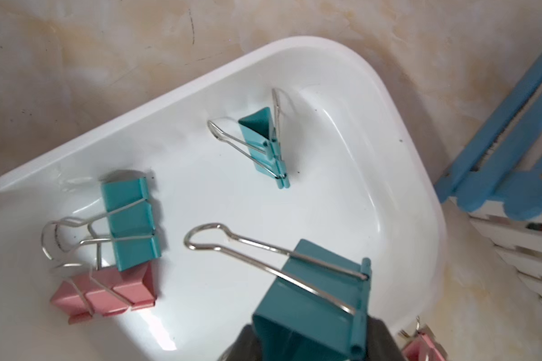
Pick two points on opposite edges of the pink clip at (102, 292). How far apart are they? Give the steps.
True size ≈ 2.8 cm
Endpoints: (98, 270), (107, 316)
Size in the image = √((107 − 98)² + (316 − 270)²) = 47 px
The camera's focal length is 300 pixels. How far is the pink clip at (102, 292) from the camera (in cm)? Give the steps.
Depth = focal length × true size / size in the image = 300 × 2.8 / 47 = 17.9 cm
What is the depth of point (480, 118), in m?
0.259
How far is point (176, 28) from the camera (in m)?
0.215
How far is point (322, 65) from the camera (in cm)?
18.9
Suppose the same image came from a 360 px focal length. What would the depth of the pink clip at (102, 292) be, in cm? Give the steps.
Depth = focal length × true size / size in the image = 360 × 2.8 / 47 = 21.4 cm
